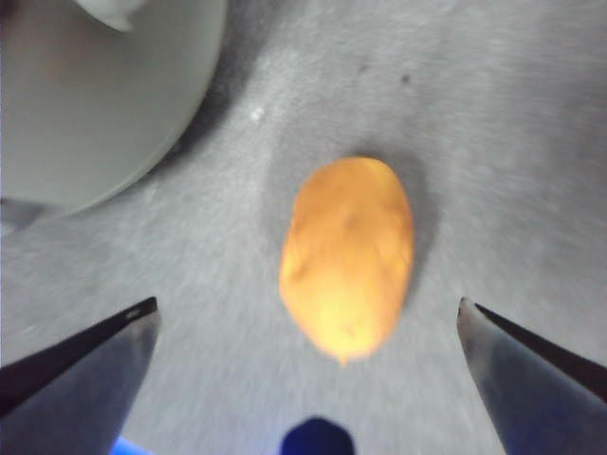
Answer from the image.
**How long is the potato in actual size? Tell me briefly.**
0.092 metres, roughly.

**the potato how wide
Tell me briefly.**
0.060 metres wide.

